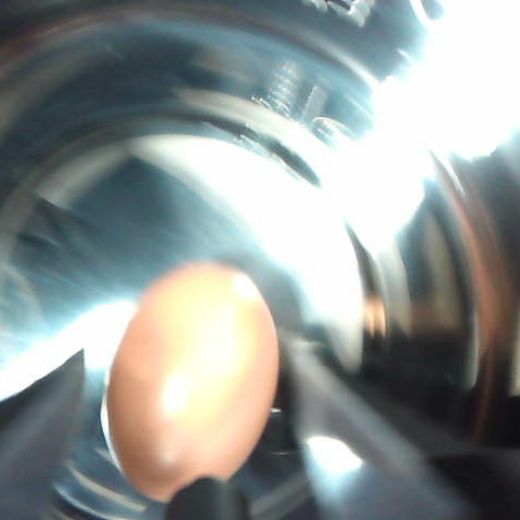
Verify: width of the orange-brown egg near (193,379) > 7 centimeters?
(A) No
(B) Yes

(A) No

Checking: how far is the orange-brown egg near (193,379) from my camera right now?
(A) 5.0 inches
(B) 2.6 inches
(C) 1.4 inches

(A) 5.0 inches

